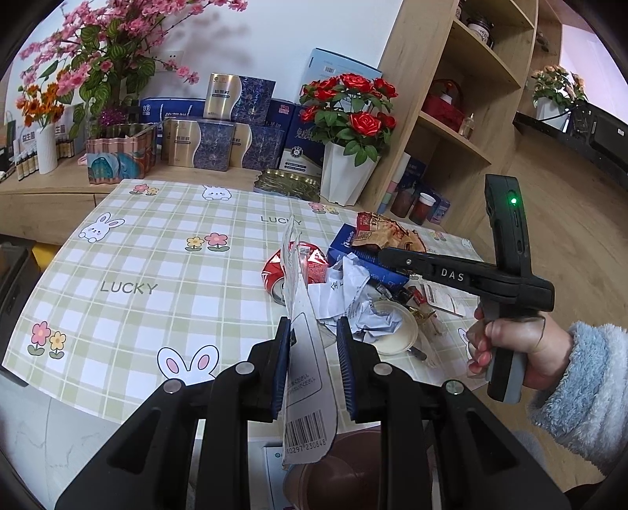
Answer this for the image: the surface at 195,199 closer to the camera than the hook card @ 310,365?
No

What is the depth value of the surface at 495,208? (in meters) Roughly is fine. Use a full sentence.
Along the camera's viewing axis, the surface at 495,208 is 0.15 meters out.

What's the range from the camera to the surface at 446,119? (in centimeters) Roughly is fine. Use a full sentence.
Along the camera's viewing axis, the surface at 446,119 is 73 centimeters out.

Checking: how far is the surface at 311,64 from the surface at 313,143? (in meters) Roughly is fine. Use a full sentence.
The vector from the surface at 311,64 to the surface at 313,143 has a length of 0.31 meters.

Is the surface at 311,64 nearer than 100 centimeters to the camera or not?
Yes

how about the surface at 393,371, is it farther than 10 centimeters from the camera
No

